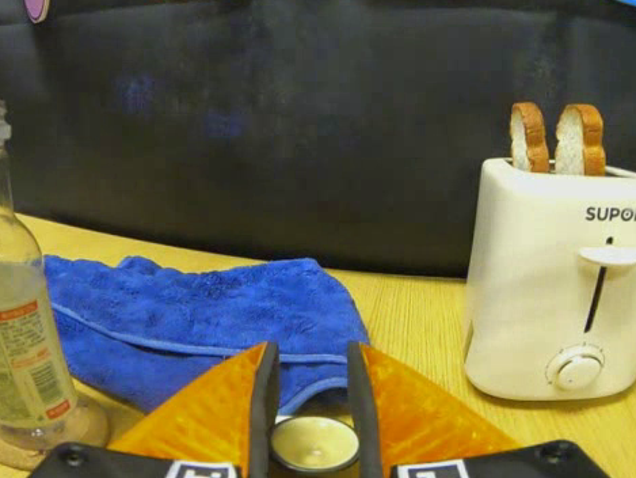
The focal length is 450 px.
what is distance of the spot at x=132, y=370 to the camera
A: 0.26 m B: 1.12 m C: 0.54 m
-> A: 0.26 m
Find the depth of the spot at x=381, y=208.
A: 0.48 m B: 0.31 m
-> A: 0.48 m
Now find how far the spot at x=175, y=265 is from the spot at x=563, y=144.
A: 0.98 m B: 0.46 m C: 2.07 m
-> B: 0.46 m
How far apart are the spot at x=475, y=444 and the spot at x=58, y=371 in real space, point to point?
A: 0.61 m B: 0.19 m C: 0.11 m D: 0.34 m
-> B: 0.19 m
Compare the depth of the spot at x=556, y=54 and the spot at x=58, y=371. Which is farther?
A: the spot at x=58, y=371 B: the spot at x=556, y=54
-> B: the spot at x=556, y=54
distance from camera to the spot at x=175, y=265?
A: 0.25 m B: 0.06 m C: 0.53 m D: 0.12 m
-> C: 0.53 m
